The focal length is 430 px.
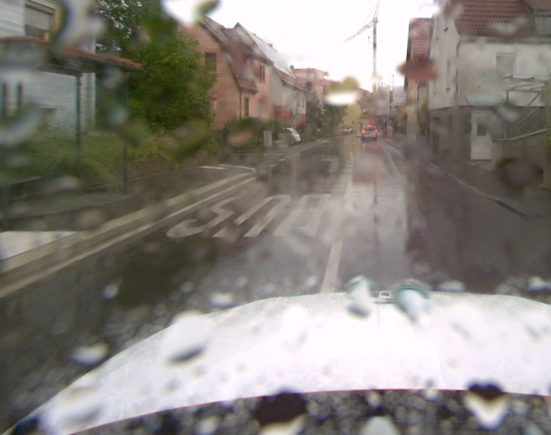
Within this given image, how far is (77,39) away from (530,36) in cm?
1588

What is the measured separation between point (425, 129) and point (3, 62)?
22.8m

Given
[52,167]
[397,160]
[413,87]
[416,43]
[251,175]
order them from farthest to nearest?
[397,160], [413,87], [416,43], [251,175], [52,167]

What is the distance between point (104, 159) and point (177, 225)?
4502 millimetres

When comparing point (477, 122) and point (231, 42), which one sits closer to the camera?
point (477, 122)

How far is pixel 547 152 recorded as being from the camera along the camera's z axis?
825 cm

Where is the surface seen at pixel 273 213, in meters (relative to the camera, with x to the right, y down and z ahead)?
(0.02, -0.10, 8.23)

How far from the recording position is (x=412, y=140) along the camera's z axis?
111 ft

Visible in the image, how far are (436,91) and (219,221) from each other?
57.1 ft

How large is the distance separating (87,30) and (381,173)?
5997 centimetres

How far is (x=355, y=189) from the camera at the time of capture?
34.6 ft

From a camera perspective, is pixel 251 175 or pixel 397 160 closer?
pixel 251 175

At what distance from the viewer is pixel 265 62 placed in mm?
35202

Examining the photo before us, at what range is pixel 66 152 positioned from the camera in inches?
404

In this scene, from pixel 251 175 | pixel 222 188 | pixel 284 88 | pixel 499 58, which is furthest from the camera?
pixel 284 88

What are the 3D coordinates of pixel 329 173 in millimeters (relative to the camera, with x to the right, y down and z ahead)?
(9282, -7065, 72033)

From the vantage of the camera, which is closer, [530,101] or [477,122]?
[530,101]

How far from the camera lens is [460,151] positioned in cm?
1660

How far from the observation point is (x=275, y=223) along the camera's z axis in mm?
7204

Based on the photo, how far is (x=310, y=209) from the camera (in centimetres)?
833

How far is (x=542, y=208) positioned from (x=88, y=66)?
8311 mm

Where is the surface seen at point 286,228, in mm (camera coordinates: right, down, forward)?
(216, 160, 6808)

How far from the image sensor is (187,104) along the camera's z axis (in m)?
16.7
